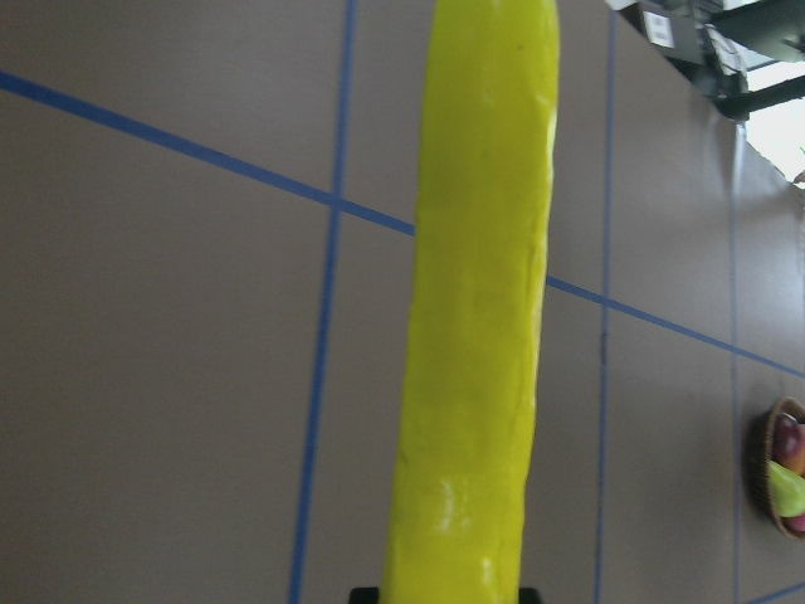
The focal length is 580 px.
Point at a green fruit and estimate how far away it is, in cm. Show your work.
Pixel: (786, 483)
Edges: (786, 468), (786, 516)
Size in the image = 516 - 468 = 48 px
Physical size ≈ 7.4 cm
Distance = focal length * physical size / size in the image = 580 * 7.4 / 48 = 89.4 cm
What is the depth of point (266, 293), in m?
0.41
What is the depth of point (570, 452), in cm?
63.6
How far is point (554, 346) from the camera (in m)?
0.63
